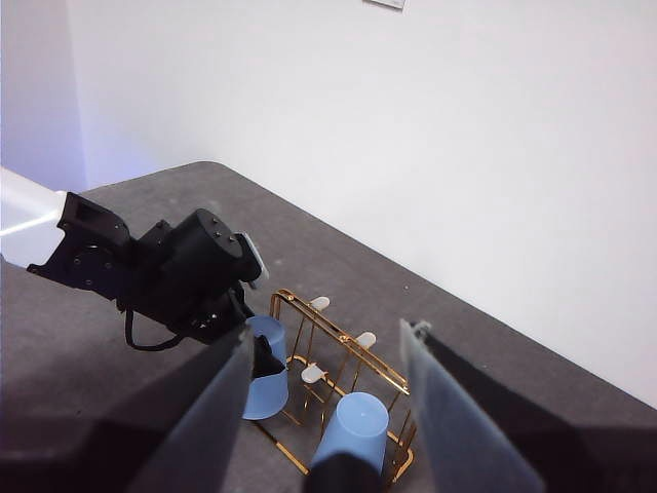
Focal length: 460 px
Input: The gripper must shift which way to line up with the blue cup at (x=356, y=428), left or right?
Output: right
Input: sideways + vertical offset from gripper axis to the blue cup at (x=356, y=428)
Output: Go 21 millimeters right and 270 millimeters down.
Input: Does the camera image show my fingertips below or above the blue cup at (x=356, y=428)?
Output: In the camera image, the fingertips are above the blue cup at (x=356, y=428).
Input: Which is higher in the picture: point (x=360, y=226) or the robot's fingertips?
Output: Point (x=360, y=226) is higher in the picture.
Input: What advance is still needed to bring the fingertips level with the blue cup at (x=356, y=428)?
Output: Around 255 millimeters forward.
